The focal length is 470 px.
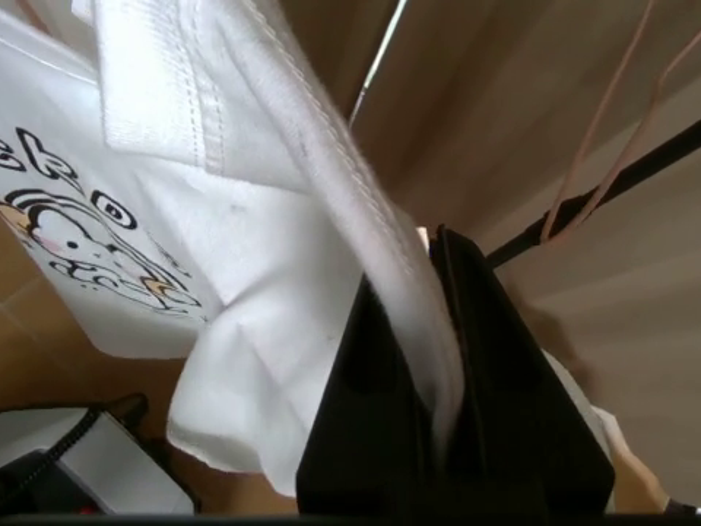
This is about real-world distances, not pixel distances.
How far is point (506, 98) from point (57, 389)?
3.576 feet

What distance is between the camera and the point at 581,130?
2.317ft

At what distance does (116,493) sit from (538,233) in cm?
80.7

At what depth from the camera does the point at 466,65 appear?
813 millimetres

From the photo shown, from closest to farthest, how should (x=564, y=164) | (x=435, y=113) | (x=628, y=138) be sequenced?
1. (x=628, y=138)
2. (x=564, y=164)
3. (x=435, y=113)

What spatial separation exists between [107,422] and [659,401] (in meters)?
1.170

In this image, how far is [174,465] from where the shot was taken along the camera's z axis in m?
1.071

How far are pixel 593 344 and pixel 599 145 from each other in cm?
59.1

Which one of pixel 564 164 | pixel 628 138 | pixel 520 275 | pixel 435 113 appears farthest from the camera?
pixel 520 275

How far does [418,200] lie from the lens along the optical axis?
118.5cm

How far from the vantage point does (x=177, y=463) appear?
3.526 ft

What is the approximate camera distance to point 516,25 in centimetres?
67.0

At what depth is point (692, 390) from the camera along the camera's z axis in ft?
3.090

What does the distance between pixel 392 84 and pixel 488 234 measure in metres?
0.393

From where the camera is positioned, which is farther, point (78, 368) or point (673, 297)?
point (78, 368)

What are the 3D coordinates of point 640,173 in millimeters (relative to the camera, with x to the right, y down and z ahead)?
(259, -80, 399)

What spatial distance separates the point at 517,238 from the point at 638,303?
19.15 inches

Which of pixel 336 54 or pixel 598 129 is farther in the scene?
pixel 336 54

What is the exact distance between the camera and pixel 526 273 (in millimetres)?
1097

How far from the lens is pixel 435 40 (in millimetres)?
799

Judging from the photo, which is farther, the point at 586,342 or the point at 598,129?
the point at 586,342

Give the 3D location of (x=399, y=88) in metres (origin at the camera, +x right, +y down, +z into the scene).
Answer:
(0.100, -0.347, 0.936)

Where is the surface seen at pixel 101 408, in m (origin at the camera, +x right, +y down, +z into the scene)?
(-0.428, 0.252, 0.849)
